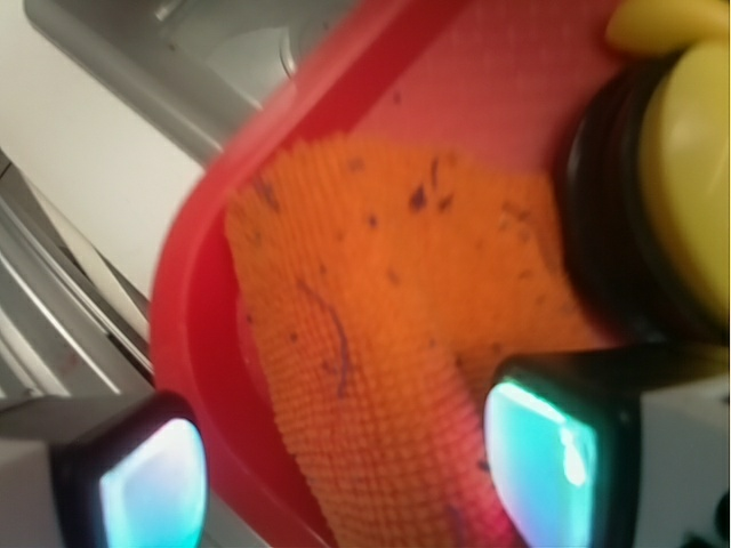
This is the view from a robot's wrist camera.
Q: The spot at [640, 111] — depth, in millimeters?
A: ~71 millimeters.
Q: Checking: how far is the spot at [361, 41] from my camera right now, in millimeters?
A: ~91 millimeters.
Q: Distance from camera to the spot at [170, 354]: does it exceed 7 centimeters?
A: Yes.
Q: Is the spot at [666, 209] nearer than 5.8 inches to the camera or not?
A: Yes.
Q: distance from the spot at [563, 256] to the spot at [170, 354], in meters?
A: ~0.097 meters.
